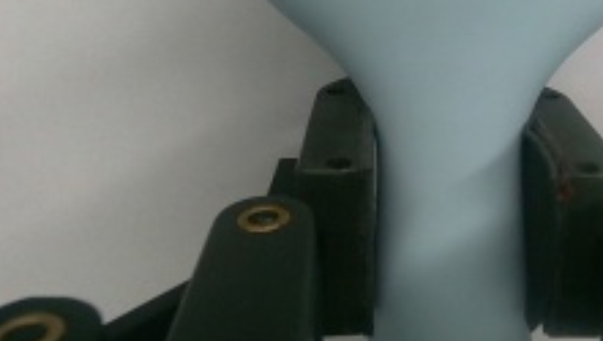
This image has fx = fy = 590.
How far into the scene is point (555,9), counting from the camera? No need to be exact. 3 in
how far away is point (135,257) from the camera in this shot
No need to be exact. 5 in
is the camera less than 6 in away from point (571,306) yes
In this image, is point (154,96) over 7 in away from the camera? no
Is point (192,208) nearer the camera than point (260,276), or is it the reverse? point (260,276)
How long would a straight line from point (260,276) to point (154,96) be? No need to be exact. 4 in
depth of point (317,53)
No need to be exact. 6 in
